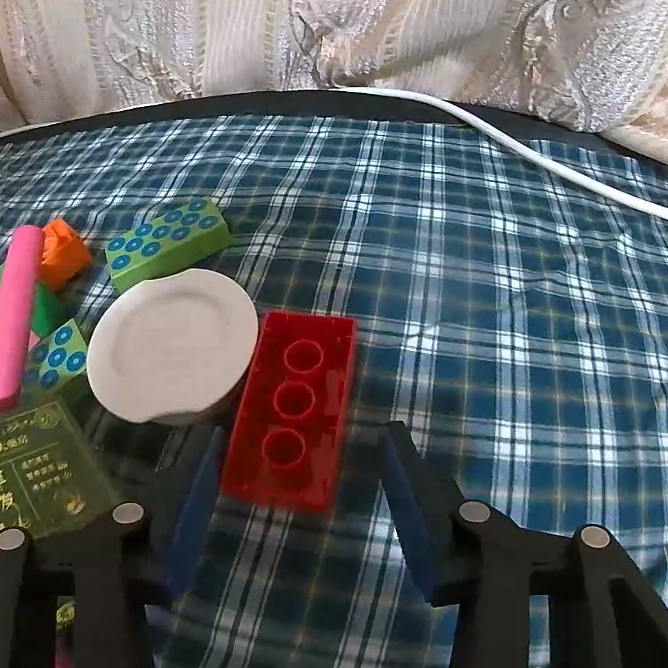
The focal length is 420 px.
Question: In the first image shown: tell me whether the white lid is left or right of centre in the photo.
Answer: left

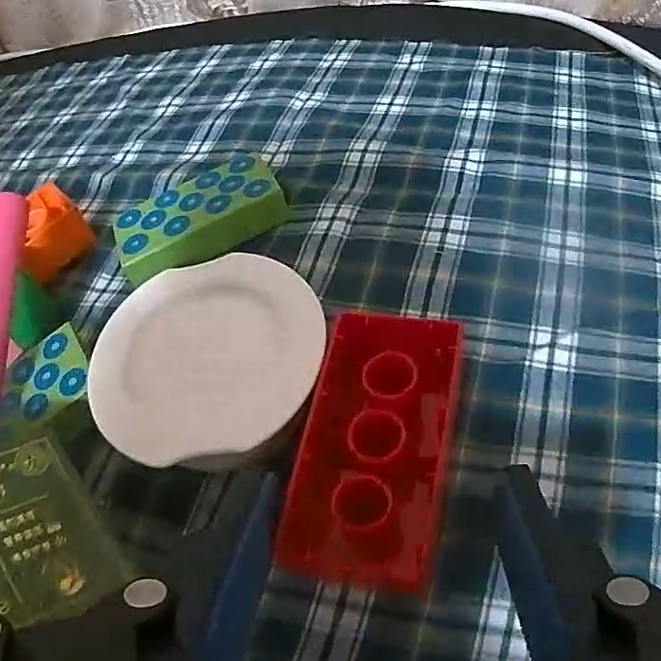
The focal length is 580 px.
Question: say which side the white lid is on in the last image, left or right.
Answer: left

